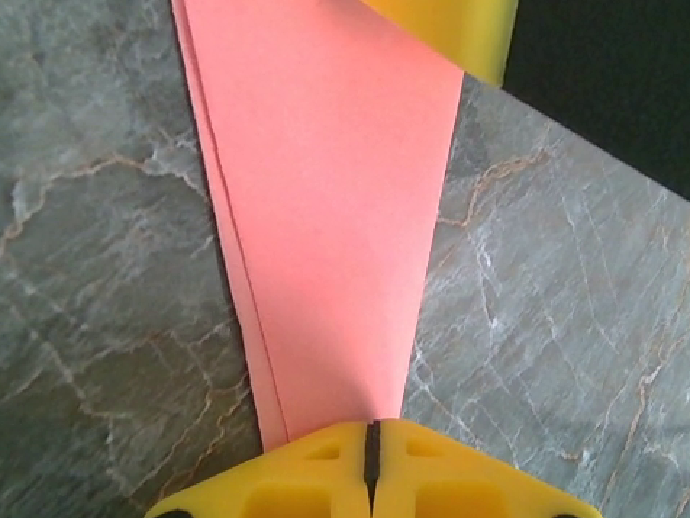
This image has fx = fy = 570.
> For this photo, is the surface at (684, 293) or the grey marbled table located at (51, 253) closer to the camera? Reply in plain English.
The grey marbled table located at (51, 253) sits closer.
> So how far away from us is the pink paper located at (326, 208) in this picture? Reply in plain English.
That's 8.6 cm.
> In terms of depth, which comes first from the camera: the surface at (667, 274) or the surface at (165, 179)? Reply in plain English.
The surface at (165, 179) is closest.
